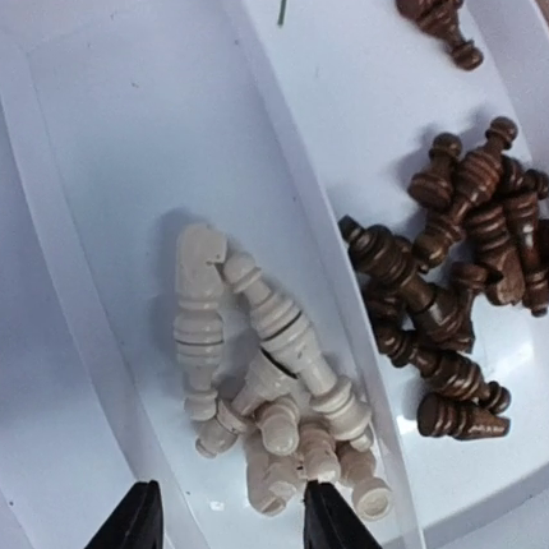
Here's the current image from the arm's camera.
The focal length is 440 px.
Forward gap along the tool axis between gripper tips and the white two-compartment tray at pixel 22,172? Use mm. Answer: approximately 57 millimetres
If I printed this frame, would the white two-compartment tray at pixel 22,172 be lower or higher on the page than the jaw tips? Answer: higher
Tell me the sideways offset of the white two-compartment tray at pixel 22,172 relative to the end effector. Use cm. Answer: left: 6.3 centimetres
